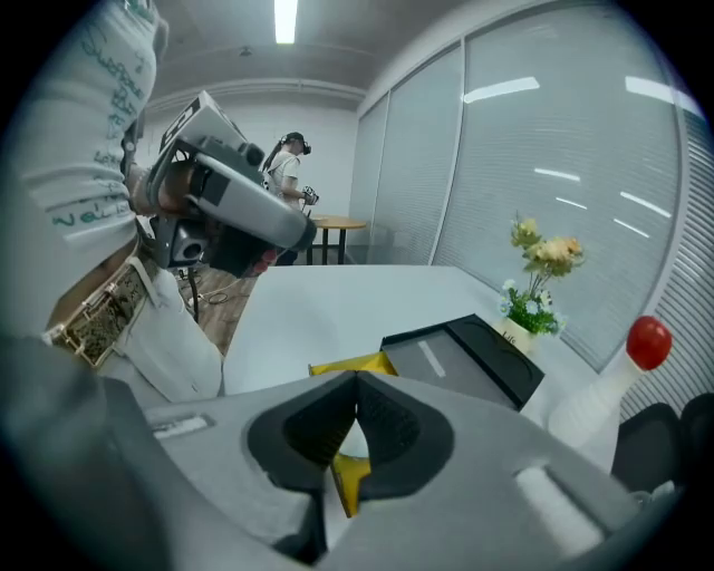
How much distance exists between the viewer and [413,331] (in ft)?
0.936

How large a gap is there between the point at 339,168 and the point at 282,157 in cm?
171.3

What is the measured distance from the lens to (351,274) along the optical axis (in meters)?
0.644

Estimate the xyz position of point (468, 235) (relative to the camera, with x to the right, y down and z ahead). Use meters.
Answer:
(0.644, -0.303, 0.855)

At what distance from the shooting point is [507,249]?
0.644 metres

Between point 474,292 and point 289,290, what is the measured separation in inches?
28.87

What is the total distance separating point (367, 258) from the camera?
2.299 meters

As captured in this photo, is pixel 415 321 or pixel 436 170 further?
pixel 436 170

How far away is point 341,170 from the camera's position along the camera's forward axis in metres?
2.610

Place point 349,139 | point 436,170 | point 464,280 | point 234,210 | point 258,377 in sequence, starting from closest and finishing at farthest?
1. point 234,210
2. point 258,377
3. point 464,280
4. point 436,170
5. point 349,139

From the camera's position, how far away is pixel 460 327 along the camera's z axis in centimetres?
30.9

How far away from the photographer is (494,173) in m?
0.620

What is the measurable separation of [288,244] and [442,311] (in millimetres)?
511

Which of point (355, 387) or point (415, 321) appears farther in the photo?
point (415, 321)

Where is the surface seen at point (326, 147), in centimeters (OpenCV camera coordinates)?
(-52.8, -242.5, 240.0)

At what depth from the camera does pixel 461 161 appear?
0.787 metres

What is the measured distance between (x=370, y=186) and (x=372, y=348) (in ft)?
7.307
